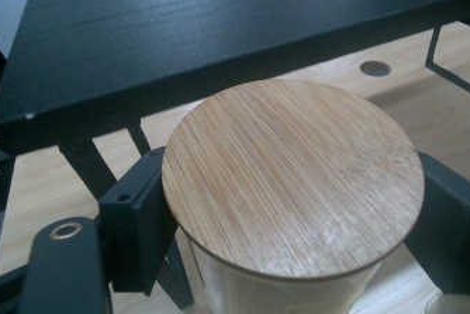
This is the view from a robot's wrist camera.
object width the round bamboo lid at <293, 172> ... 5.5 cm
